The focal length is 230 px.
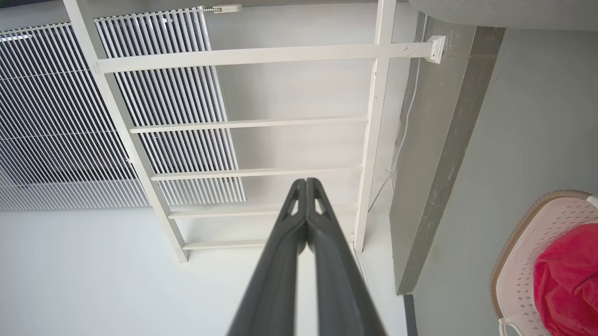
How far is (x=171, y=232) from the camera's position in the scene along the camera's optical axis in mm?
999

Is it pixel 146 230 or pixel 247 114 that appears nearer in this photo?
pixel 247 114

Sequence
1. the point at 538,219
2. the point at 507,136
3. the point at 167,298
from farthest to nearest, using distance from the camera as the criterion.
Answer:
1. the point at 167,298
2. the point at 507,136
3. the point at 538,219

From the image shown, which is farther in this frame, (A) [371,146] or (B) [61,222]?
(B) [61,222]

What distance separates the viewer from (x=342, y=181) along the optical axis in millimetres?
1097

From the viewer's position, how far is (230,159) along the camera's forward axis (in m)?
0.871

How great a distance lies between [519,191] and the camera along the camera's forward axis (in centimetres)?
48.9

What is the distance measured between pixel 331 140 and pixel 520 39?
0.680 meters

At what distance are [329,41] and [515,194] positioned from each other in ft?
2.435

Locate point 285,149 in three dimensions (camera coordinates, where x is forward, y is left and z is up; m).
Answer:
(1.068, 0.061, 0.080)

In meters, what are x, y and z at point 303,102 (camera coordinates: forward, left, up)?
(0.958, -0.023, 0.267)

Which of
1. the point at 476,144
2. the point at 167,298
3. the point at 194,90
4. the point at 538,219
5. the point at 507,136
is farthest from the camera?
the point at 167,298

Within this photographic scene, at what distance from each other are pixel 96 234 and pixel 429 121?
1600mm

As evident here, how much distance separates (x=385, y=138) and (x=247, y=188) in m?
0.682

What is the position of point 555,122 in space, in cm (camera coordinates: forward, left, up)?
(40.3, -47.9, 8.3)

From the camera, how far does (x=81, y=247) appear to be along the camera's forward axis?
1133mm

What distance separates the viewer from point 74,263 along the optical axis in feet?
3.640

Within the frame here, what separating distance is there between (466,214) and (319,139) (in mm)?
607

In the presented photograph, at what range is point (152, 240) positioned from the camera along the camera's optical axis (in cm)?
114.4

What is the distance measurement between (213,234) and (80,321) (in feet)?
2.462

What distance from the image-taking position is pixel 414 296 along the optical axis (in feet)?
3.330

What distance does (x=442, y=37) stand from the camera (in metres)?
0.612

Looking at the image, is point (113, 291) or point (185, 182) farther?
point (113, 291)
